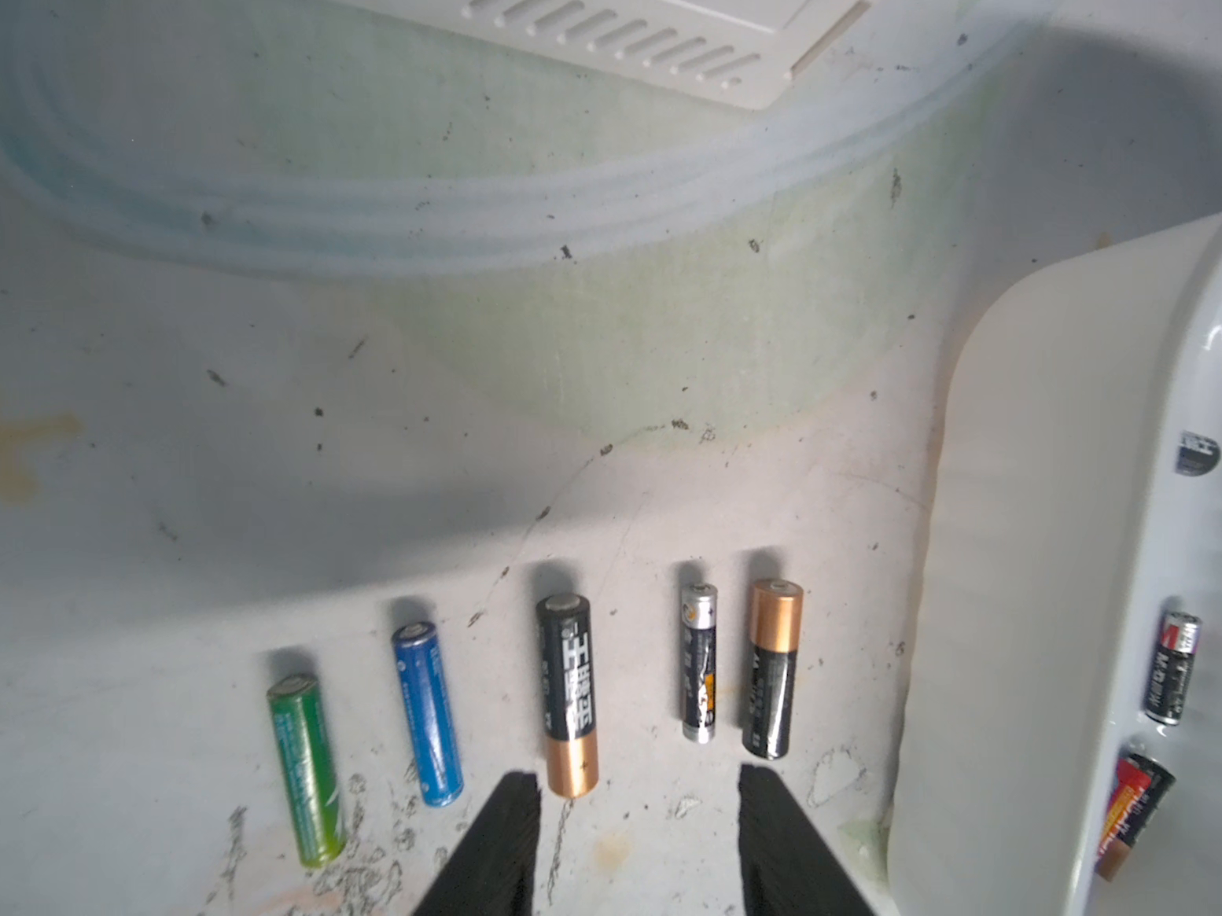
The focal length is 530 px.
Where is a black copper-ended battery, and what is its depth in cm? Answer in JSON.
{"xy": [562, 612], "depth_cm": 13.1}
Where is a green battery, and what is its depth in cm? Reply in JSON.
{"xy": [295, 704], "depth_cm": 12.1}
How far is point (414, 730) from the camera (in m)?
0.129
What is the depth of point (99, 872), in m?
0.123
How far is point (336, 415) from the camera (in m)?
0.120
